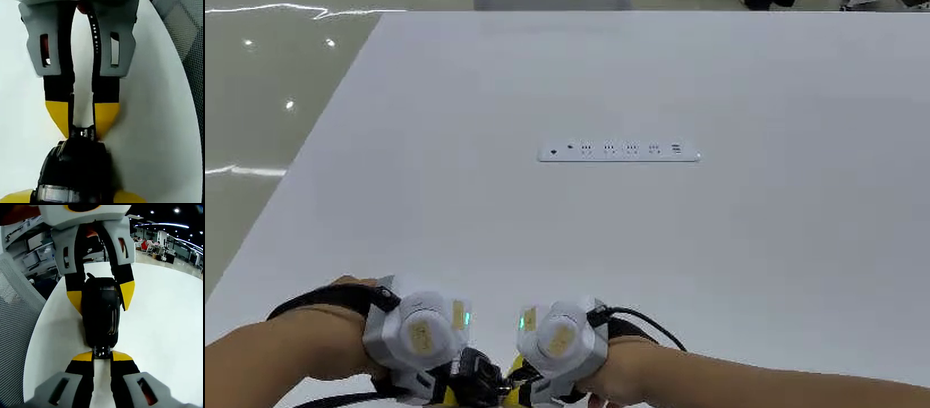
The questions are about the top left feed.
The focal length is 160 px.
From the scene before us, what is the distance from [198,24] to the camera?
0.215 metres

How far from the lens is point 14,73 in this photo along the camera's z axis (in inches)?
7.81

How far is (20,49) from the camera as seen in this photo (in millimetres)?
218

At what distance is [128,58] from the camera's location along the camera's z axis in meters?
0.118

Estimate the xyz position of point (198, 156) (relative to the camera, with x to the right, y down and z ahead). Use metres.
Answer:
(0.122, 0.063, 0.161)

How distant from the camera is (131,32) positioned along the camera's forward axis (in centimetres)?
10.7

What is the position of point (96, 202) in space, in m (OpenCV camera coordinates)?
(-0.001, 0.051, 0.069)

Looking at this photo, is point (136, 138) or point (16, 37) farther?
point (16, 37)

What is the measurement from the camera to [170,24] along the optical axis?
0.270 meters

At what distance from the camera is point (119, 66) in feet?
0.395

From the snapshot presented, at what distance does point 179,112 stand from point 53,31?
166 millimetres

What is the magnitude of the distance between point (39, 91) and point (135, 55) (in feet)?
0.455

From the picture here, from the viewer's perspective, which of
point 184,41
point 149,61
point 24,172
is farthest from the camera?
point 184,41

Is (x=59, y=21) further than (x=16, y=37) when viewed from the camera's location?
No

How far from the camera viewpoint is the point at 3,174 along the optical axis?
143mm

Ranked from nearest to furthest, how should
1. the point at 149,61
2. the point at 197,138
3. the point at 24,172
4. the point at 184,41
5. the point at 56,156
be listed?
the point at 56,156 → the point at 24,172 → the point at 197,138 → the point at 149,61 → the point at 184,41

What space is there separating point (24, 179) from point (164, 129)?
16.6 centimetres

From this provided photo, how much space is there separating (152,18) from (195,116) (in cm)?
18.9

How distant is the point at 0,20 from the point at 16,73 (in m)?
0.179

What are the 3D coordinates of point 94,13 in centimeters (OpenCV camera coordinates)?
(-0.3, -6.3, 10.2)

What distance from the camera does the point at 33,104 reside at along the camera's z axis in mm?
180

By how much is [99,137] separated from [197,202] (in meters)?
0.148

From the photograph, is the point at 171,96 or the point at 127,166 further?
the point at 171,96
